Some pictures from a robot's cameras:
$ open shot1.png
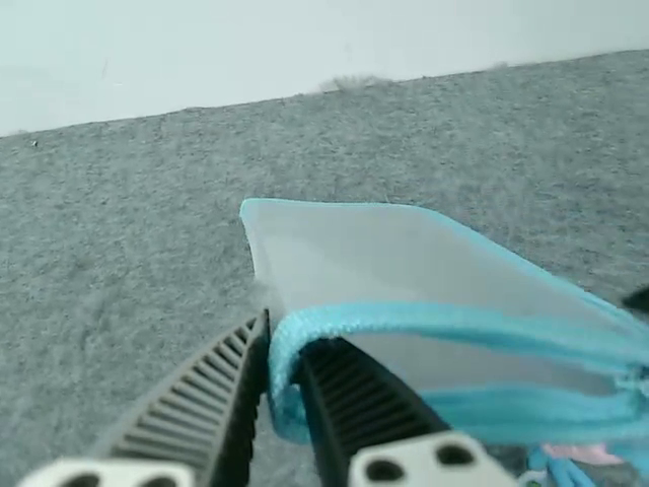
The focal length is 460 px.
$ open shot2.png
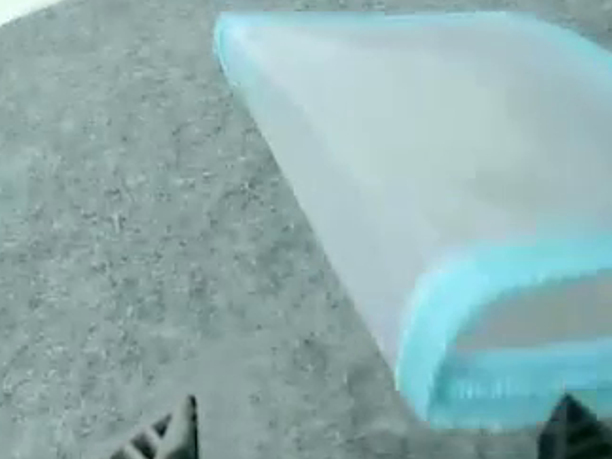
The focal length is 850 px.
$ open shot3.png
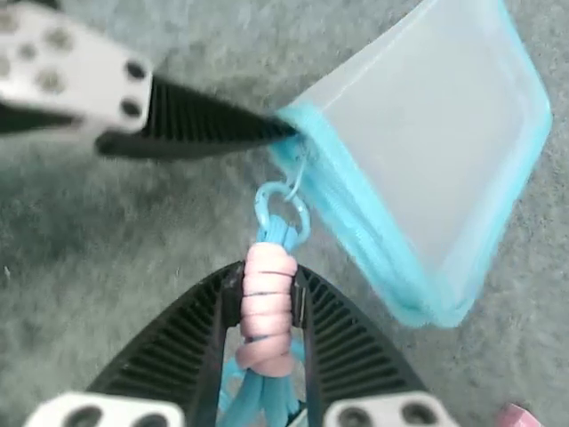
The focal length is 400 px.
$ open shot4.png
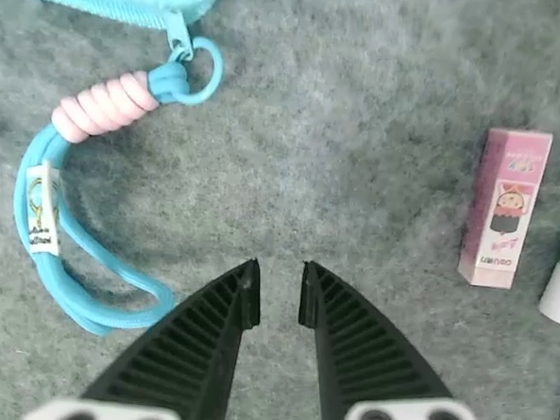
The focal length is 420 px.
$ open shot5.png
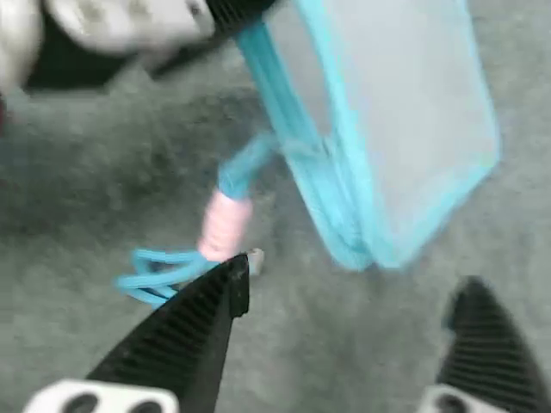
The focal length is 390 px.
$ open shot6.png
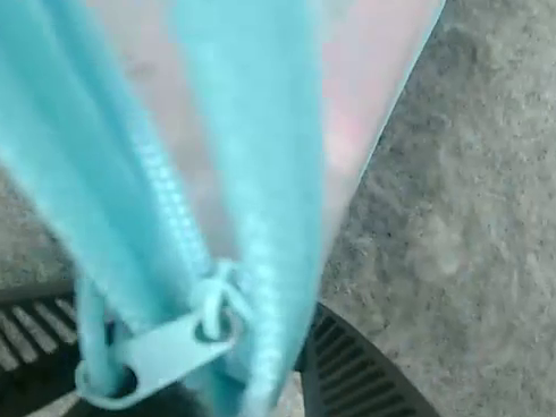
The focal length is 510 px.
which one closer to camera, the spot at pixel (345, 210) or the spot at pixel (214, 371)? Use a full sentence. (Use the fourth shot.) For the spot at pixel (345, 210) versus the spot at pixel (214, 371), closer to the camera is the spot at pixel (214, 371).
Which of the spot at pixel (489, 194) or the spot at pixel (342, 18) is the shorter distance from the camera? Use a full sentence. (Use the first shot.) Looking at the spot at pixel (489, 194) and the spot at pixel (342, 18), the camera sits closer to the spot at pixel (489, 194).
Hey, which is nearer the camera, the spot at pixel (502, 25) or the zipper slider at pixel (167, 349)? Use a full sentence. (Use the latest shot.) Depth-wise, of the spot at pixel (502, 25) and the zipper slider at pixel (167, 349), the nearer is the zipper slider at pixel (167, 349).
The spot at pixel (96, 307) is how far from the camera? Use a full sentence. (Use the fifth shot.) The spot at pixel (96, 307) has a depth from the camera of 8.3 in.
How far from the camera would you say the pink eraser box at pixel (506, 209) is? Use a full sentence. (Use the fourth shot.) Looking through the camera, the pink eraser box at pixel (506, 209) is about 6.1 in away.
